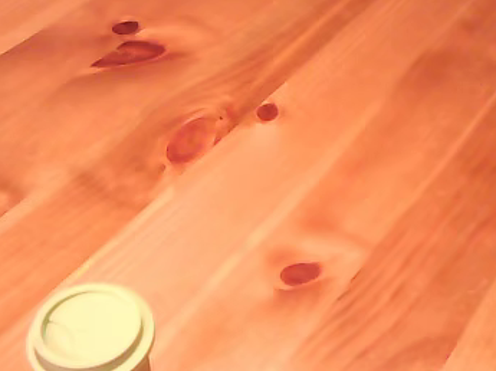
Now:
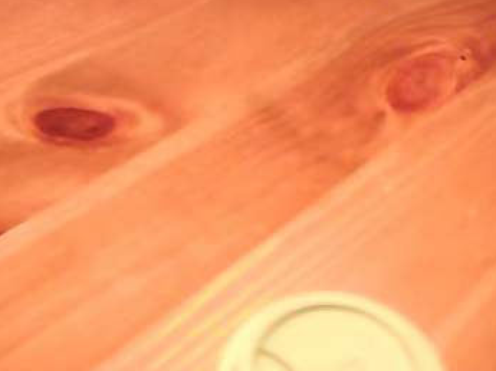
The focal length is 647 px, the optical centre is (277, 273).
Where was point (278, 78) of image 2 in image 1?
[90, 153]
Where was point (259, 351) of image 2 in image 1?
[46, 321]
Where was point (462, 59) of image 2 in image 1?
[220, 119]
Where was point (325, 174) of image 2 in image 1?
[122, 214]
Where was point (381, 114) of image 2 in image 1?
[162, 167]
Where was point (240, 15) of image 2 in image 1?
[63, 110]
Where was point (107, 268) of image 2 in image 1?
out of view
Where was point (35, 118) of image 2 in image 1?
out of view
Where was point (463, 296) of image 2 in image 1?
[209, 278]
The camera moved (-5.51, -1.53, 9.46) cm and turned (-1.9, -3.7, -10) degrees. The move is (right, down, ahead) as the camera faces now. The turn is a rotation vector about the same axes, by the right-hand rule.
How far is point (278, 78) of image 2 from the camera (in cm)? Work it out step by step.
In image 1: (90, 153)
Lens distortion: small
Without the rotation = (90, 153) rotated by (1.9, 3.7, 10) degrees = (158, 106)
Parallax in x = 158 - 278 = -120 px
Pixels from centre = 158 - 277 = -119 px
Depth = (focal length * move right - pixels from centre * move ahead) / parallax = (647 * (-5.51) - (-119) * 9.46) / (-120) = (-3564.97 - (-1125.74)) / (-120) = -2439.23 / (-120) = 20.3 cm
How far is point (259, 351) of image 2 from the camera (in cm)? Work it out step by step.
In image 1: (46, 321)
Lens distortion: small
Without the rotation = (46, 321) rotated by (1.9, 3.7, 10) degrees = (89, 262)
Parallax in x = 89 - 259 = -170 px
Pixels from centre = 89 - 277 = -188 px
Depth = (focal length * move right - pixels from centre * move ahead) / parallax = (647 * (-5.51) - (-188) * 9.46) / (-170) = (-3564.97 - (-1778.48)) / (-170) = -1786.49 / (-170) = 10.5 cm
